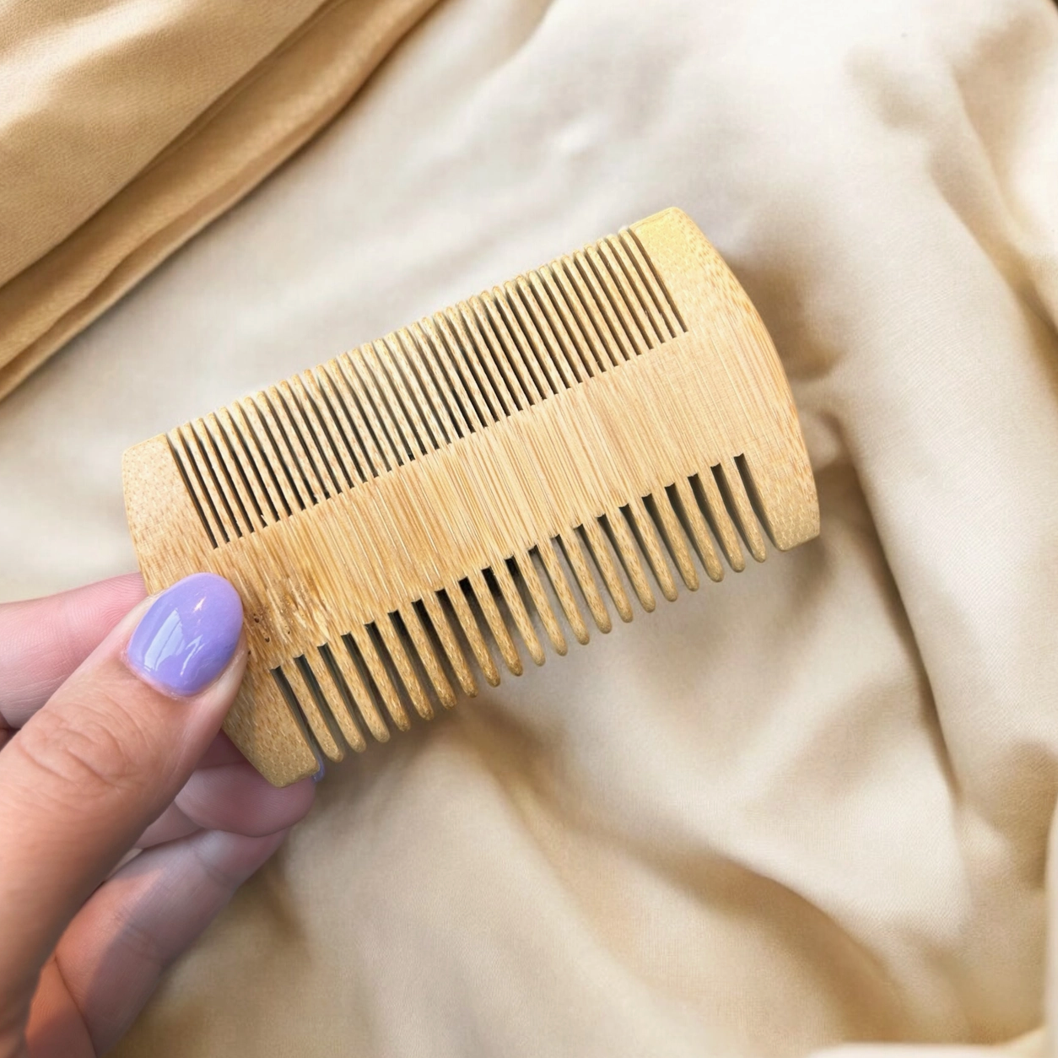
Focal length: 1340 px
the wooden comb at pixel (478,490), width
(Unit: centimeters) approximately 4.9 centimeters
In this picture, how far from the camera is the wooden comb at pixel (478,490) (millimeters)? approximately 185 millimeters
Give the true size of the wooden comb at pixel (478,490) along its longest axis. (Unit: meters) approximately 0.093 meters
